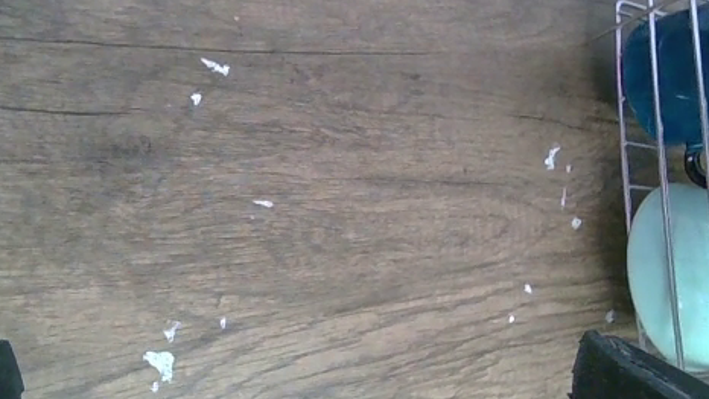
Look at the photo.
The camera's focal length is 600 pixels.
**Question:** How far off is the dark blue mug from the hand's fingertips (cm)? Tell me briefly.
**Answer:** Roughly 38.5 centimetres.

